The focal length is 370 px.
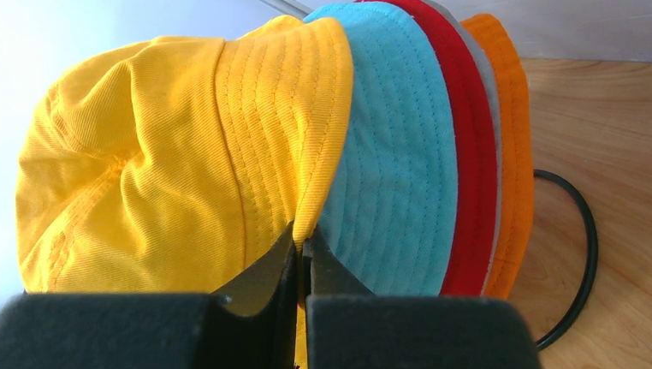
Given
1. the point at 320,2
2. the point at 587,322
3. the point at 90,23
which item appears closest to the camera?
the point at 587,322

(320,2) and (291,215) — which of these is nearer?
(291,215)

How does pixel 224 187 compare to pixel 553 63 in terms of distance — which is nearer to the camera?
pixel 224 187

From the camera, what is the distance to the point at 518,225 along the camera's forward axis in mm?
164

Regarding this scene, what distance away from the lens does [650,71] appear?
229 mm

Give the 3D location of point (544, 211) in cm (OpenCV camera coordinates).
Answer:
(15.4, 1.9, 26.0)

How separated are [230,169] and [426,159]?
7.7 cm

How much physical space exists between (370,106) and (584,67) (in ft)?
0.753

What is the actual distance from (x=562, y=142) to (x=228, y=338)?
296mm

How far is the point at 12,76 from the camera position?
0.753 m

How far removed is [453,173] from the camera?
0.476ft

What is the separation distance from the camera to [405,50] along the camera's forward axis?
0.147 metres

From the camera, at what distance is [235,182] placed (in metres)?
0.146

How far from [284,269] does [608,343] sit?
19.5cm

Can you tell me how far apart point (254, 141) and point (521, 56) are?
31.8cm

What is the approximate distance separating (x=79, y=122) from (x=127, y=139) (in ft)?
0.067

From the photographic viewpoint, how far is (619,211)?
0.700 feet

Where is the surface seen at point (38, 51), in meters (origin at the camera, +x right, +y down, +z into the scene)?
(-0.595, -0.275, 0.743)

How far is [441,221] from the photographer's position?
0.147 m

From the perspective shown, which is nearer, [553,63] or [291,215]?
[291,215]

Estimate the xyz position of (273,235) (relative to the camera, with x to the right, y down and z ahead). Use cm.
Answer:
(-2.1, 2.0, 14.5)

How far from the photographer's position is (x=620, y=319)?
191 millimetres

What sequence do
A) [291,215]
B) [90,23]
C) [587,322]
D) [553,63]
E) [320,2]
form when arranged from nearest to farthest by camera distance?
1. [291,215]
2. [587,322]
3. [553,63]
4. [320,2]
5. [90,23]
